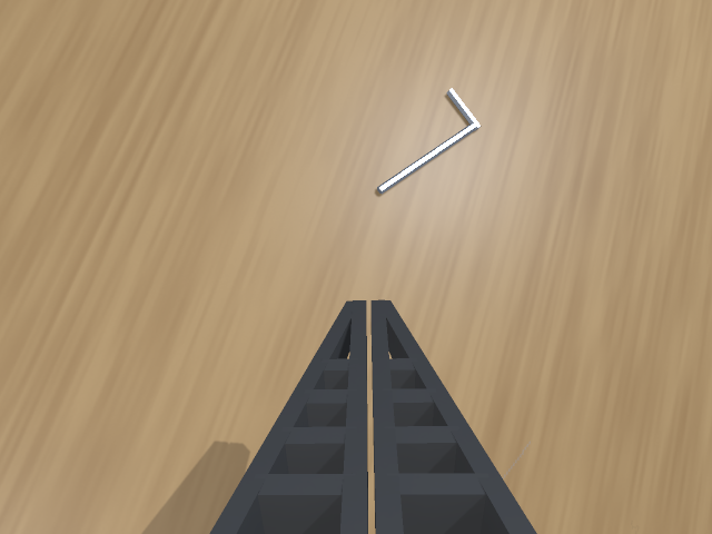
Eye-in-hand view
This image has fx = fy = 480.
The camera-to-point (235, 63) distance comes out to 21 centimeters.
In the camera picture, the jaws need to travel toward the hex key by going up.
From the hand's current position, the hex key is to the right.
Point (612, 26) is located 23 centimeters from the end effector's fingertips.
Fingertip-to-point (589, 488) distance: 15 centimeters.
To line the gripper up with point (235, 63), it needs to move 6 centimeters left.
